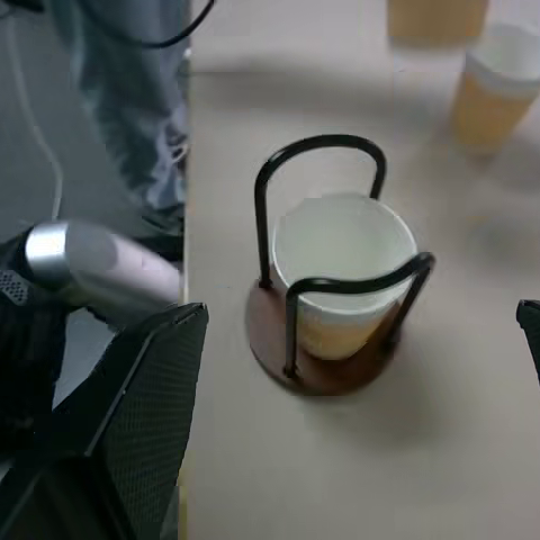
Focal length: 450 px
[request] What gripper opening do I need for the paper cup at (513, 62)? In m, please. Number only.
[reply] 0.063
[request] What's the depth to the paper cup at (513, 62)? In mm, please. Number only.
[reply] 376
